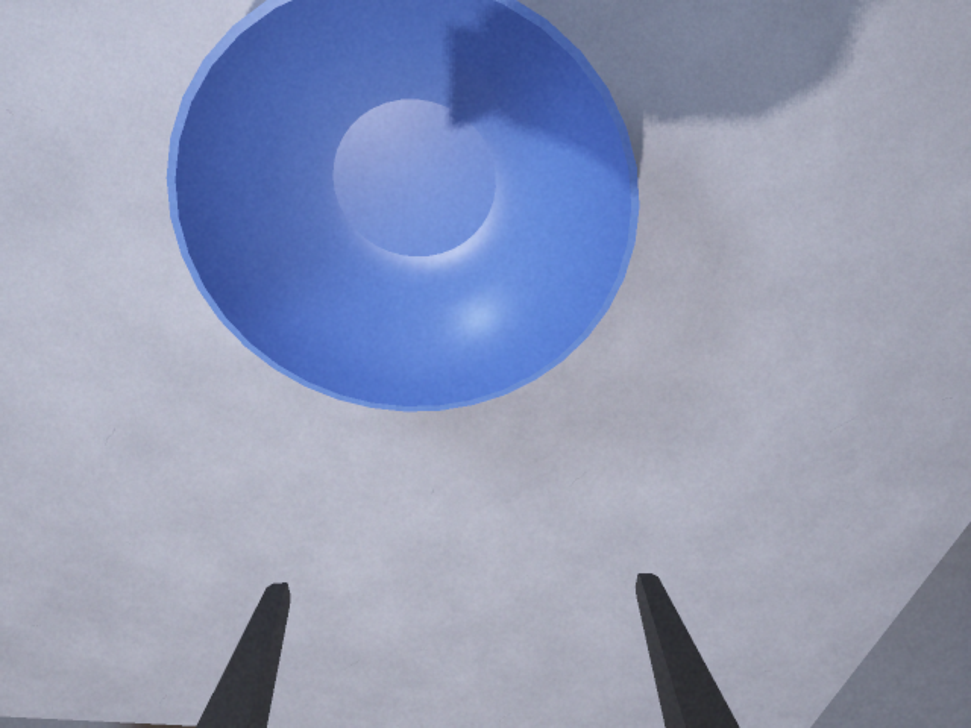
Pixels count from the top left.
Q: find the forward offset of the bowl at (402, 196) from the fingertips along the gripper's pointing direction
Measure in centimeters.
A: Around 20.3 centimeters forward.
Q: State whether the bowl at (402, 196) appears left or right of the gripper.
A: My answer: left.
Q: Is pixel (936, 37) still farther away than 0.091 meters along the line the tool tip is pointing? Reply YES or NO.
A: YES
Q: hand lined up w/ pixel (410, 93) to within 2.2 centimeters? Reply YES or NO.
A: NO
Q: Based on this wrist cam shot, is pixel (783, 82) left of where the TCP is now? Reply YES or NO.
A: NO
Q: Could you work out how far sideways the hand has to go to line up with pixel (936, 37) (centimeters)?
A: 19.2 centimeters right, more or less.
